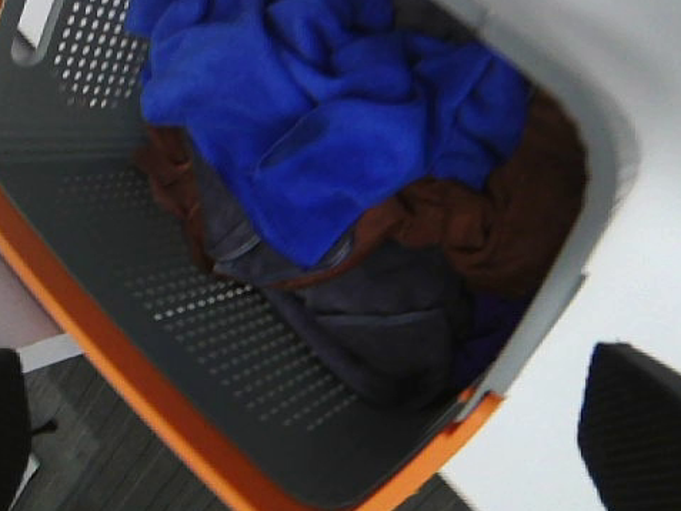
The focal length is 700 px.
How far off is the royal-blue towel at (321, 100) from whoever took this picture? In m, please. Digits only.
0.399

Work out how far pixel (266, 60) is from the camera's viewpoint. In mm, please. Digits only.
403

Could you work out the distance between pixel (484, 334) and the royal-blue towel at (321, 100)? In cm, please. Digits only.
17.4

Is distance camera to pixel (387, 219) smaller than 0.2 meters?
nope

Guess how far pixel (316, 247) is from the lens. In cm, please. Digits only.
44.0

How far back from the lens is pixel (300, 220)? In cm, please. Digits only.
43.5

